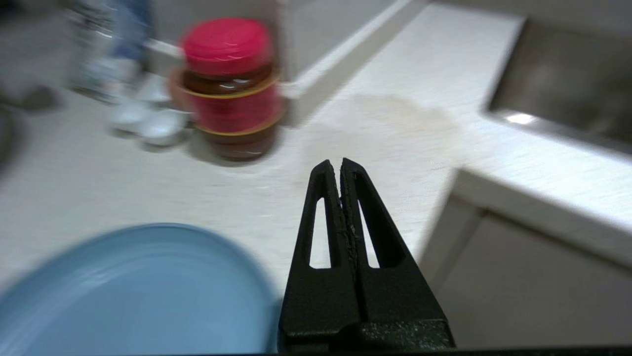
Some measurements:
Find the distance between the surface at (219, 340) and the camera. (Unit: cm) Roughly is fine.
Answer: The camera is 22 cm from the surface at (219, 340).
